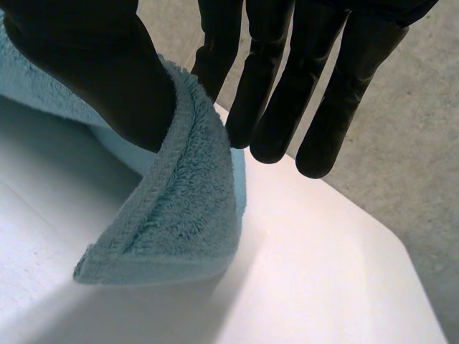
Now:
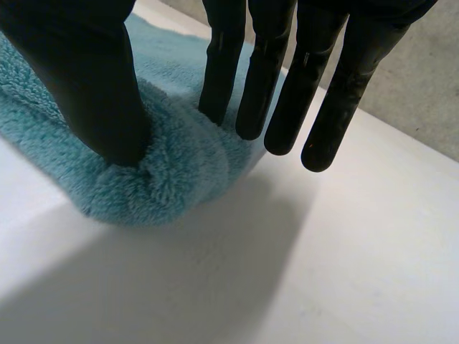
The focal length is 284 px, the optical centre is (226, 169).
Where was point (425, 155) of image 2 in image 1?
[312, 186]
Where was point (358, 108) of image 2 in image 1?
hidden
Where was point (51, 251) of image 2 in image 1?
out of view
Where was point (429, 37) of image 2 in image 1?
[322, 91]
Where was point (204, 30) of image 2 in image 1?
hidden
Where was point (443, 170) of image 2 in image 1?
[322, 200]
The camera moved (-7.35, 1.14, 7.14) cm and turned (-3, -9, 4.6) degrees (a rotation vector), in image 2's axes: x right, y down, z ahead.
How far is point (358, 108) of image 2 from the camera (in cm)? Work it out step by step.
Same point in image 1: hidden, so can't triangulate
Depth by eye ≈ 56.6 cm
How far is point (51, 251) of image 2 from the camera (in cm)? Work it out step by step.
Same point in image 1: out of view, so can't triangulate
Depth by eye ≈ 17.4 cm
